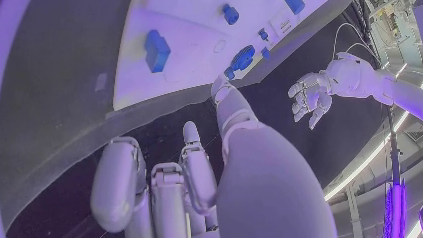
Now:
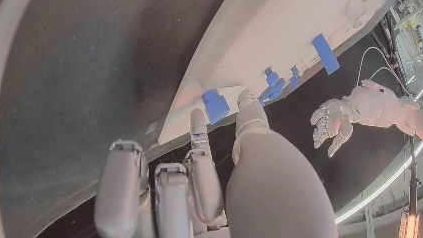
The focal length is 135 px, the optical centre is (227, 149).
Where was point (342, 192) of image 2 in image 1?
[323, 170]
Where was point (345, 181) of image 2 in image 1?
[327, 157]
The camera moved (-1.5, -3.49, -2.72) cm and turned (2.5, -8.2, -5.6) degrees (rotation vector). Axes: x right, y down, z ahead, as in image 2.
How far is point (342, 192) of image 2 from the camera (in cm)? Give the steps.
Match in image 1: (323, 170)
Lens distortion: too large to triangulate
Depth by eye: about 95.9 cm
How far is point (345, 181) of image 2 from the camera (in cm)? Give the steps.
Match in image 1: (327, 157)
Lens distortion: too large to triangulate
Depth by eye: about 92.9 cm
